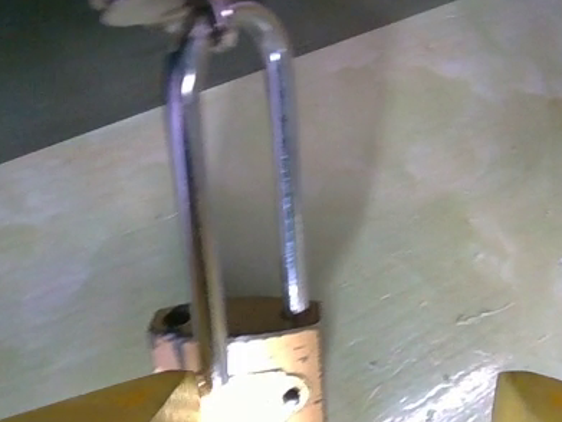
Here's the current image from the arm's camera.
Which of the green table at <528, 201> or the spot at pixel <111, 236> is the shorter distance from the camera? Format: JSON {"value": "spot at pixel <111, 236>"}
Tell me how far into the scene the padlock at <256, 382> sits, measured from the camera. Give it in cm. Format: JSON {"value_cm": 10.2}
Estimate how far the green table at <528, 201> lies from the padlock at <256, 382> in the physical scene. Give it in cm. Format: JSON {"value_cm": 8.5}
What is the range offset of the spot at pixel <387, 53> behind the spot at pixel <63, 39>? Give it in cm. Format: JSON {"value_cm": 5.8}
Report the depth value at the spot at pixel <328, 211>. Give it in cm. Format: JSON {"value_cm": 12.8}
camera to the spot at pixel <548, 27> distance pls
Give it in cm. Format: JSON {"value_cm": 14.9}
Depth comparison between the spot at pixel <470, 134> and the spot at pixel <51, 386>: which is farther? Format: JSON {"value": "spot at pixel <470, 134>"}
